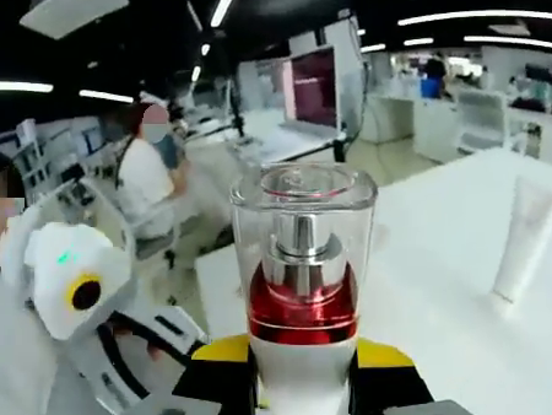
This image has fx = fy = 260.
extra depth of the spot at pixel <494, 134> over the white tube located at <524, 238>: 110 cm.
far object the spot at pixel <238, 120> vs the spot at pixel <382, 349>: The spot at pixel <238, 120>.
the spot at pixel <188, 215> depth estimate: 151 cm.
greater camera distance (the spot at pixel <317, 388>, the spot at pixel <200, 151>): The spot at pixel <200, 151>.
